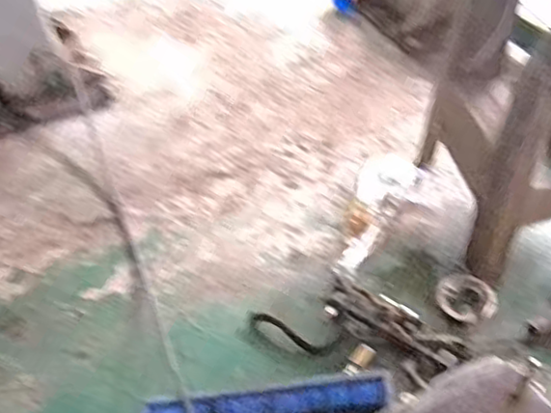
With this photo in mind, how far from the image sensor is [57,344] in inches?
59.78

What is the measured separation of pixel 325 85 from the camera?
219.0 centimetres

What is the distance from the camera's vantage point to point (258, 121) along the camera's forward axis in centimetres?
209.6

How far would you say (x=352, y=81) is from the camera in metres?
2.17

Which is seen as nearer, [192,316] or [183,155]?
[192,316]

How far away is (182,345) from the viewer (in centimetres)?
143.1

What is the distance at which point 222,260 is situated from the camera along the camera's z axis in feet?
5.33

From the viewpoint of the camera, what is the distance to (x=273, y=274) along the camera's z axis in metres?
1.57

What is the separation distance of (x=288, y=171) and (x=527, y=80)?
79.6 centimetres

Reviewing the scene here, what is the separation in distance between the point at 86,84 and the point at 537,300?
147.1 centimetres

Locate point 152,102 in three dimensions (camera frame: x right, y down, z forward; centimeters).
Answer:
(-34.2, -29.5, 216.3)

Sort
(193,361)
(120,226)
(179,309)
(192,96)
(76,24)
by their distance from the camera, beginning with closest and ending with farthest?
(193,361), (179,309), (120,226), (192,96), (76,24)

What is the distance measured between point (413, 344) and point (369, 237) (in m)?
0.34

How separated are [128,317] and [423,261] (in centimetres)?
67.4

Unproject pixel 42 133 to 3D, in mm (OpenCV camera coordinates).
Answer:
(-588, -177, 1975)

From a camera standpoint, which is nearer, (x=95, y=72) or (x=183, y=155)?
(x=183, y=155)

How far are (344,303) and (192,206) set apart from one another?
502 mm

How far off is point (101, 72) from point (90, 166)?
45.2 centimetres

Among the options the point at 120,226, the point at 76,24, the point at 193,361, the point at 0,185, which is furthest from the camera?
the point at 76,24

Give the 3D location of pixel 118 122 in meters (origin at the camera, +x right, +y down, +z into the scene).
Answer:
(-0.421, -0.225, 2.067)

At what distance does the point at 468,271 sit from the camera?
1.51 meters

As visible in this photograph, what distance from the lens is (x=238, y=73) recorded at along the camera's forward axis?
2.31 m

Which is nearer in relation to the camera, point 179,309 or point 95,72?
point 179,309
